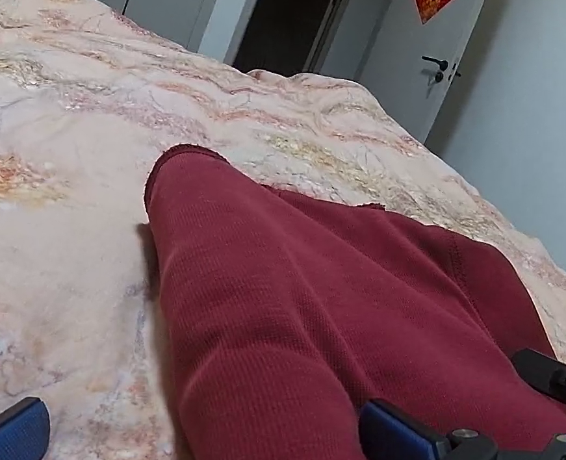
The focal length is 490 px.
The spot at pixel (461, 102) and the spot at pixel (273, 59) differ in depth, and the closer of them is the spot at pixel (461, 102).
The spot at pixel (372, 13) and the spot at pixel (555, 54) differ in depth, and the closer of them is the spot at pixel (555, 54).
The spot at pixel (456, 358) and the spot at pixel (470, 57) differ in depth, and the closer of them is the spot at pixel (456, 358).
The segment joining the spot at pixel (416, 244) and the spot at pixel (372, 13) has a length of 4.06 metres.
Relative to the camera, the spot at pixel (416, 244) sits at a depth of 0.26 metres.
